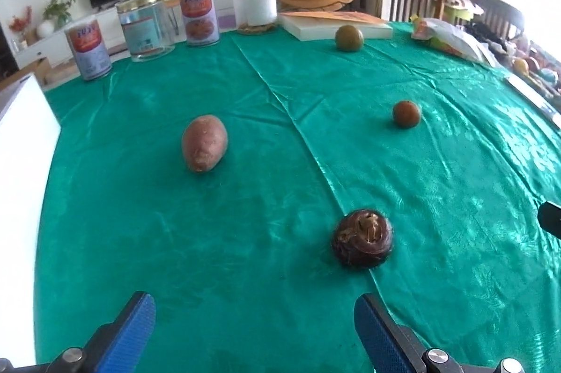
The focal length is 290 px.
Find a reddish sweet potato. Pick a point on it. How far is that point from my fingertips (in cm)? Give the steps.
Where the fingertips would meet: pixel (252, 293), depth ≈ 13.1 cm
Reddish sweet potato: pixel (204, 143), depth ≈ 22.8 cm
Ahead = object depth - fingertip depth = 22.8 - 13.1 = 9.7 cm
Right of the fingertips ≈ -3.9 cm
Down from the fingertips ≈ -9.5 cm
Straight-line distance = sqrt(ahead^2 + right^2 + down^2) = sqrt(9.7^2 + (-3.9)^2 + (-9.5)^2) = 14.1 cm
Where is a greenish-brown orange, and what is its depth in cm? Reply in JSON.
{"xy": [349, 38], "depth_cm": 38.5}
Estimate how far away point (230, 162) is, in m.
0.257
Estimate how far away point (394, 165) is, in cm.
24.1
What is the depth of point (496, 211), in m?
0.199
